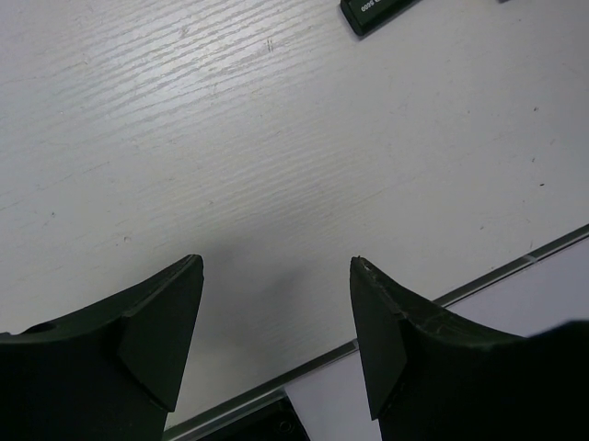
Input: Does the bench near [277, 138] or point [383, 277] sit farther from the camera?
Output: Seen from the camera, of the bench near [277, 138] and point [383, 277] the further one is the bench near [277, 138].
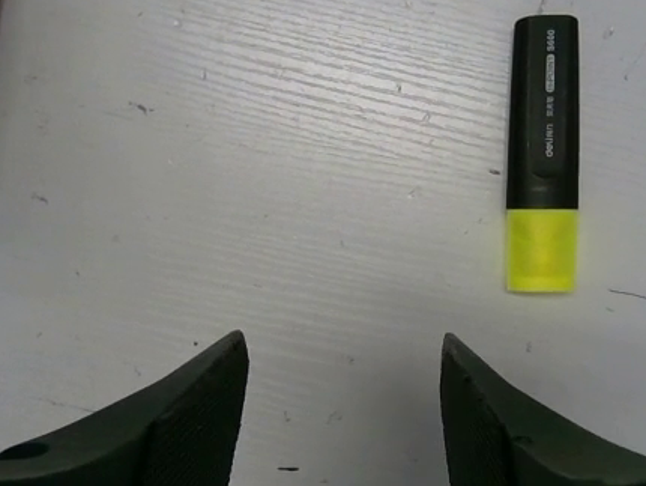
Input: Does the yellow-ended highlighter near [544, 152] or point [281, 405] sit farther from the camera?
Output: Seen from the camera, of the yellow-ended highlighter near [544, 152] and point [281, 405] the further one is point [281, 405].
